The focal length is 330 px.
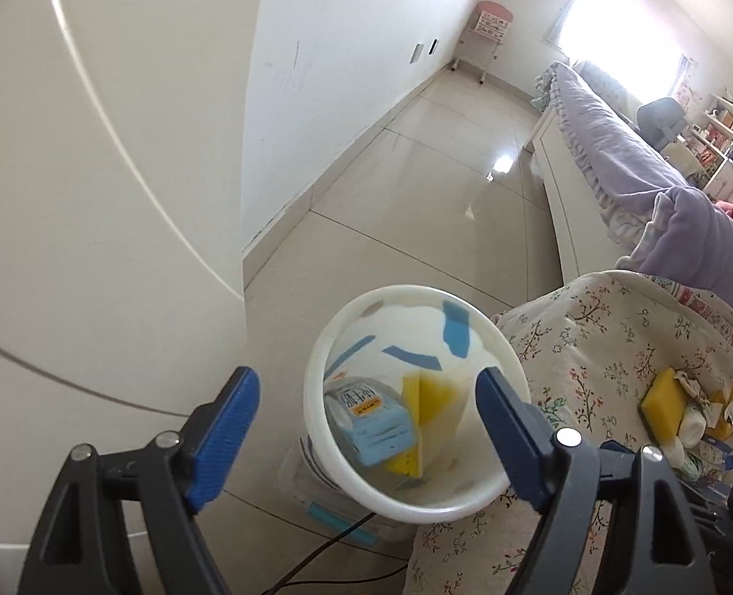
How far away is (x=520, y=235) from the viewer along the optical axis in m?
0.956

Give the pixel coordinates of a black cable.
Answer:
(316, 554)

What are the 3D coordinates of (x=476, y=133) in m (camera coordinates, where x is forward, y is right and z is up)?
(1.380, 0.528, 0.784)

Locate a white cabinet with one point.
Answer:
(85, 190)

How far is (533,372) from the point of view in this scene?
28.7 cm

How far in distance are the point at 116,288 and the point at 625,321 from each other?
1.519 ft

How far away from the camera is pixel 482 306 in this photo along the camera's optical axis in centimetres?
73.6

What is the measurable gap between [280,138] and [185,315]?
0.354 m

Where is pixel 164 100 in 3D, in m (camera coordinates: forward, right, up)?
(0.098, -0.083, 0.080)

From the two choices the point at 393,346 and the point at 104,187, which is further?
the point at 393,346

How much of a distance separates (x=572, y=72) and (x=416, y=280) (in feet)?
4.363

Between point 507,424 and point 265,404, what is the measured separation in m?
0.464

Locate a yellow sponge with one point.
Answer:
(664, 402)

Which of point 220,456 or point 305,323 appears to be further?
point 305,323

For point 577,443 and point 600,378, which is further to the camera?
point 600,378

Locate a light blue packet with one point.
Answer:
[375, 420]

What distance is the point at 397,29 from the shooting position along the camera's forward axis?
2.109 feet

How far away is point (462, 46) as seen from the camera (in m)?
2.115

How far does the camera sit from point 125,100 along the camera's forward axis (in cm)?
7.8

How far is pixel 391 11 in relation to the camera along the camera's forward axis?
53.1 cm

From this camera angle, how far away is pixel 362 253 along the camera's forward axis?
28.27 inches
